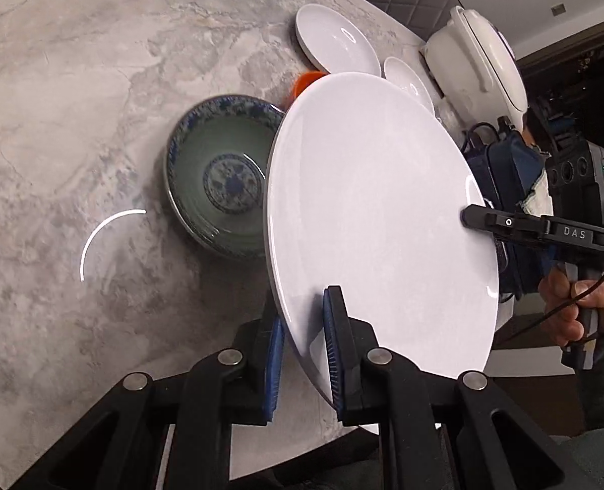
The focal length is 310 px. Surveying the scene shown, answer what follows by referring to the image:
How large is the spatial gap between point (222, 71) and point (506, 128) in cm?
59.9

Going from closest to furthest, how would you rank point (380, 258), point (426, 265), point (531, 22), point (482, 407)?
1. point (482, 407)
2. point (380, 258)
3. point (426, 265)
4. point (531, 22)

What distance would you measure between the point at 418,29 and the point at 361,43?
684 millimetres

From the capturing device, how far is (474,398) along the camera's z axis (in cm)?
5.7

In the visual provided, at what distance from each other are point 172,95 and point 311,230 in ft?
0.73

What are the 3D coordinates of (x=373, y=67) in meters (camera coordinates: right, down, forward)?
(0.122, -0.302, 0.456)

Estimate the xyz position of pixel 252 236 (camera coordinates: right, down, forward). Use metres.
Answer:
(-0.044, -0.007, 0.271)

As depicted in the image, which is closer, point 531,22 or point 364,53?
point 364,53

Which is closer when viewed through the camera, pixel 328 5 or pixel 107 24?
pixel 107 24

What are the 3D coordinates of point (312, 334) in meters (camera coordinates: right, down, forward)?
(0.004, 0.032, 0.107)

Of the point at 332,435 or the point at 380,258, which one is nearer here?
the point at 380,258

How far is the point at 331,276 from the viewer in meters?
0.13

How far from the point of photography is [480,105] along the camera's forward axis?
0.56 m

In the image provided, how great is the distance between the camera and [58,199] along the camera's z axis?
0.18 meters

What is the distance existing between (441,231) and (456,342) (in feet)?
0.25

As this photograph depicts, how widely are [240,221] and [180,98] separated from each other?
0.13 metres

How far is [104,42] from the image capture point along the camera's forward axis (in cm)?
21.1

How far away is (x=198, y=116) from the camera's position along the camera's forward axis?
0.787 ft

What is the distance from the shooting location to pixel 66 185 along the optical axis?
0.18 meters

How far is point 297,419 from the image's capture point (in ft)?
0.84

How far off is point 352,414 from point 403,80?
60.3cm

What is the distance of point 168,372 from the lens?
0.679 feet

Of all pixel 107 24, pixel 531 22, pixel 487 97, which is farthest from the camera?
pixel 531 22
